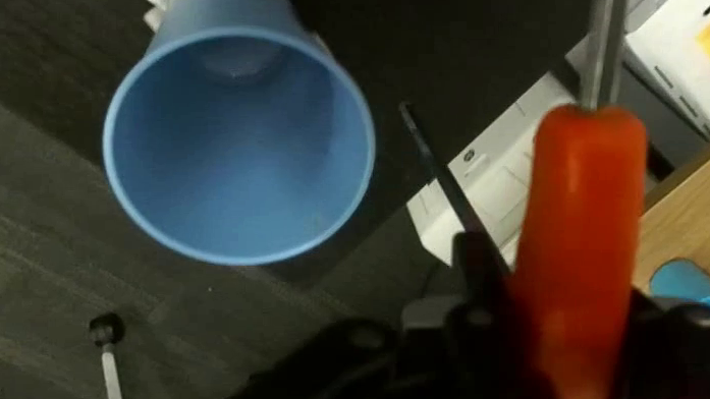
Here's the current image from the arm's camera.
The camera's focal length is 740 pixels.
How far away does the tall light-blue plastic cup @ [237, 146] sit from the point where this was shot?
~13.3 in
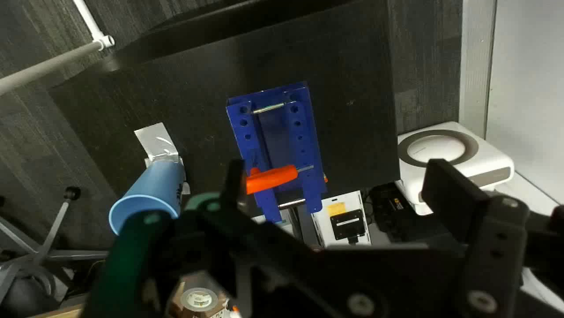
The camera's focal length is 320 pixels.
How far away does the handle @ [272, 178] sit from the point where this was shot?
~14.5 in
